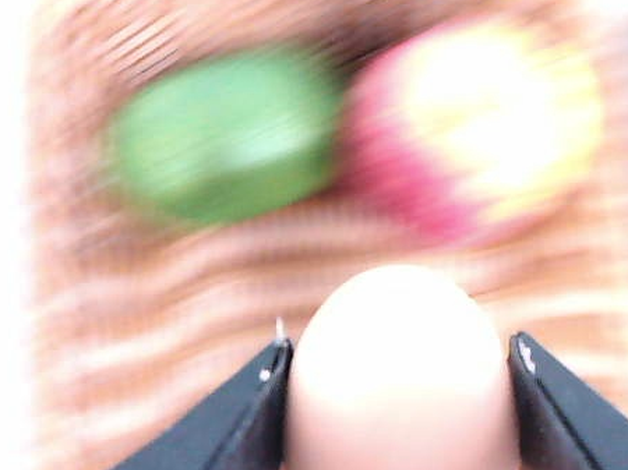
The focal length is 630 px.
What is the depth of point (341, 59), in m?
0.240
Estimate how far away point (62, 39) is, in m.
0.202
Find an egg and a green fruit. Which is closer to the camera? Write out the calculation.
Egg: at (402, 428), depth ≈ 9.9 cm
Green fruit: at (225, 141), depth ≈ 19.7 cm
Depths: 9.9 < 19.7
Answer: egg
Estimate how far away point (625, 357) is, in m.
0.205
